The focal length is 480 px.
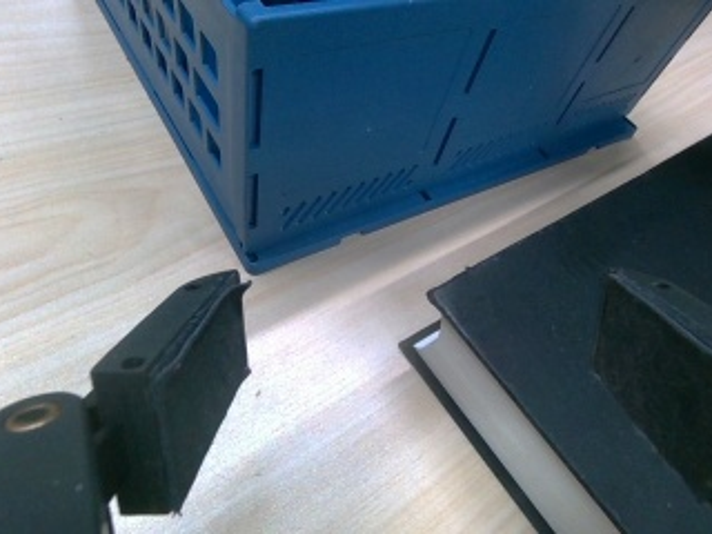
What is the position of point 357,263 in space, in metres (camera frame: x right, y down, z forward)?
(0.001, -0.001, 0.194)

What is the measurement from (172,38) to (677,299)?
0.165 meters

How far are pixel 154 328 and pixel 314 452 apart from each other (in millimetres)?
91

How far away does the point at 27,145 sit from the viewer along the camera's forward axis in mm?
194

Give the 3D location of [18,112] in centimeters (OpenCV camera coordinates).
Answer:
(-13.8, -6.3, 20.2)

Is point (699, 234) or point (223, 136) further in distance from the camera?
point (699, 234)

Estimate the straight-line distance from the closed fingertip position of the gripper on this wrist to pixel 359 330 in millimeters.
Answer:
67

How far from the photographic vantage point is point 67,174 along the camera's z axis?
19.0 cm

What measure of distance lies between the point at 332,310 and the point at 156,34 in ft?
0.391

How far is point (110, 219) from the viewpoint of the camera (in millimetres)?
182

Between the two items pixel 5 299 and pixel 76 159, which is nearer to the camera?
pixel 5 299

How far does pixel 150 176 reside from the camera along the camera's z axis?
19.7 centimetres

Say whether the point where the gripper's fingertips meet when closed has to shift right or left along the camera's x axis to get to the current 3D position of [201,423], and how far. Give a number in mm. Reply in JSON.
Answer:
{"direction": "left", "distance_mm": 39}

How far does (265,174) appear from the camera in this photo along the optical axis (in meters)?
0.149

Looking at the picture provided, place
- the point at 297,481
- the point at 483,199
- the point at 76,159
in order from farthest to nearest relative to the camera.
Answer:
1. the point at 483,199
2. the point at 76,159
3. the point at 297,481

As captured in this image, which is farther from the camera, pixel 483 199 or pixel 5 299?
pixel 483 199

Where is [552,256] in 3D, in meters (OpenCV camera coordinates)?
(0.068, -0.003, 0.164)

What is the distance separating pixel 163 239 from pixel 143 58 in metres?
0.084

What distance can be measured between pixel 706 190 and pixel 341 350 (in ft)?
0.574

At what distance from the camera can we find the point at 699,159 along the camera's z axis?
8.56 inches

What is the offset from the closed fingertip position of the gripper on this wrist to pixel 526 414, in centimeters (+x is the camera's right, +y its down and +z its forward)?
(3.2, 3.3, 1.7)

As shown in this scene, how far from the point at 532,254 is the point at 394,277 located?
2.17 inches

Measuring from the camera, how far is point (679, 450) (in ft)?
0.236

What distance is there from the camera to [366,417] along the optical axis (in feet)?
0.523

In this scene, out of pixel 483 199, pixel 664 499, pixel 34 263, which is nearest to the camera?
pixel 664 499

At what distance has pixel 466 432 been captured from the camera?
0.529 feet

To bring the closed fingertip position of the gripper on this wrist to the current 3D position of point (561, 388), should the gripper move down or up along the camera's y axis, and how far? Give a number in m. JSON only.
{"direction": "down", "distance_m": 0.027}
